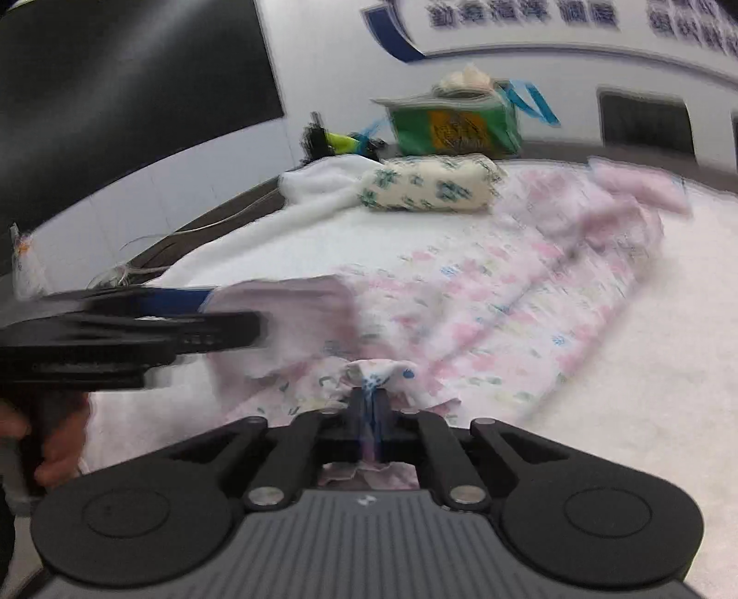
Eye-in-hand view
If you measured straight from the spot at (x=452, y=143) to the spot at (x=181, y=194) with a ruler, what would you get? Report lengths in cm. ~174.6 cm
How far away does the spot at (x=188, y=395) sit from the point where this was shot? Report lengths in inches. ~8.9 in
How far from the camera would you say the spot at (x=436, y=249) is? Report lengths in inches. ~13.1 in
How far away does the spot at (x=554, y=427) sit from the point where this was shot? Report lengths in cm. ~15.1 cm
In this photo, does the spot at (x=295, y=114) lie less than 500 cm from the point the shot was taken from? yes
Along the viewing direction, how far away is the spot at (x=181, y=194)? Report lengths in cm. ~176.4 cm
